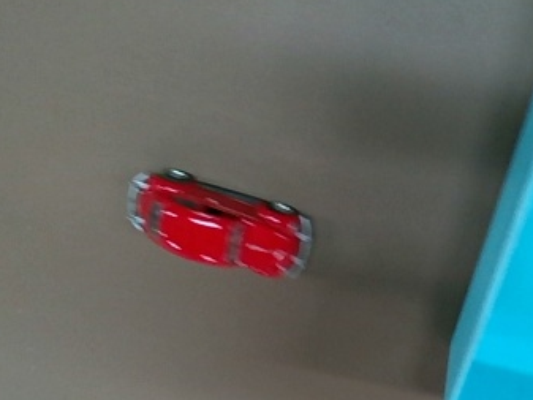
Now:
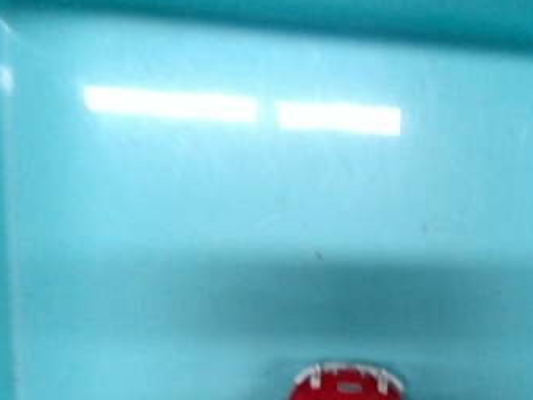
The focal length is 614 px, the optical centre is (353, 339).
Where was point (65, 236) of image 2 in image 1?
out of view
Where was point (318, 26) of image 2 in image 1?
out of view
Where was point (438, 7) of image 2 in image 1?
out of view
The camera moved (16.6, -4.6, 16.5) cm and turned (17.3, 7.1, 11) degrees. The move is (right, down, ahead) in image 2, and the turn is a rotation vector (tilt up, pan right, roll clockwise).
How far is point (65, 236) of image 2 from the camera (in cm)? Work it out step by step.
Match in image 1: out of view, so can't triangulate
Depth by eye ≈ 21.2 cm
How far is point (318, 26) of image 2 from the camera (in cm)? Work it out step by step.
Match in image 1: out of view, so can't triangulate
Depth by eye ≈ 20.1 cm
